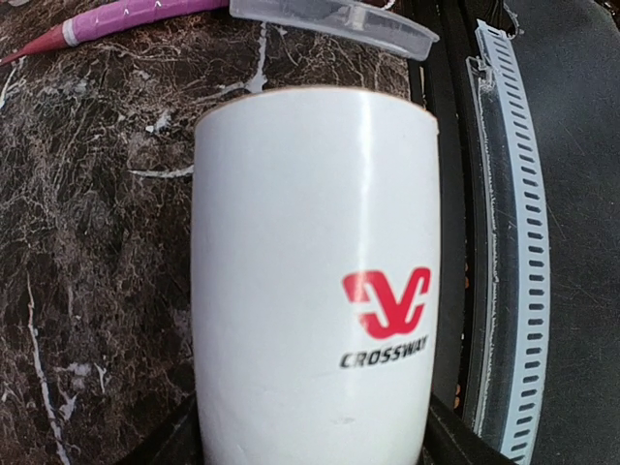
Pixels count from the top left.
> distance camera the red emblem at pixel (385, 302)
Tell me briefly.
0.056 m from the camera.
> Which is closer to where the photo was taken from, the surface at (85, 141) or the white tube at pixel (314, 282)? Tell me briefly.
The white tube at pixel (314, 282).
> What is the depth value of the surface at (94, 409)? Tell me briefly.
Around 0.151 m.
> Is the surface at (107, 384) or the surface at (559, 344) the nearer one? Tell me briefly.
That would be the surface at (107, 384).
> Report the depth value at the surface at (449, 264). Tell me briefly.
0.201 m.
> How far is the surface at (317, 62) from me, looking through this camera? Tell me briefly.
Its depth is about 0.219 m.
